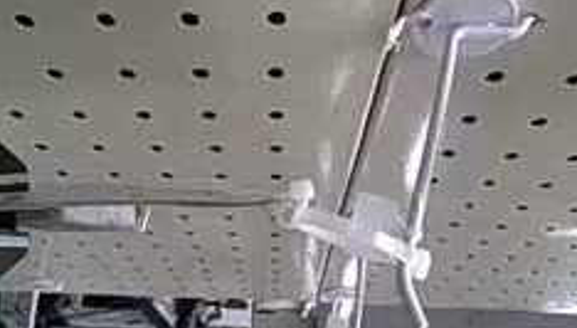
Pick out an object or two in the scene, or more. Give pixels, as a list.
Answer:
- pack (151, 205)
- white hook (447, 102)

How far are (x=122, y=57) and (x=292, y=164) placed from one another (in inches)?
4.18

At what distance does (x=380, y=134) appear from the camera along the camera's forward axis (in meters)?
0.249

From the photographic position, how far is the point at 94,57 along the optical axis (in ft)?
0.662

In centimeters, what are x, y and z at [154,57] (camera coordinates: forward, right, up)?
(20.2, -5.1, 4.0)

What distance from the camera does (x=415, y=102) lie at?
0.227m

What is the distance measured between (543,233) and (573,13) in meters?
0.203

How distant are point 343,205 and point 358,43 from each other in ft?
0.464

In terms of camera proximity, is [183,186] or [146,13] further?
[183,186]

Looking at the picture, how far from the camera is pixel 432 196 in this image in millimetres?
305

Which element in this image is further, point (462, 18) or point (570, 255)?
point (570, 255)

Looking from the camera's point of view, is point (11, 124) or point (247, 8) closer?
point (247, 8)

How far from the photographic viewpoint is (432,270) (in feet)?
1.389

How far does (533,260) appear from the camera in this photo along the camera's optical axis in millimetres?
395

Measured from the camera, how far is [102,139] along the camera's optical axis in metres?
0.255

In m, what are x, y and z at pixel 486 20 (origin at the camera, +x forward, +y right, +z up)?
(0.181, 0.063, 0.046)

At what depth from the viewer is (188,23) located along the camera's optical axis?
0.617 ft

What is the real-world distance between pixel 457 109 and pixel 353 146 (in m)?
0.051
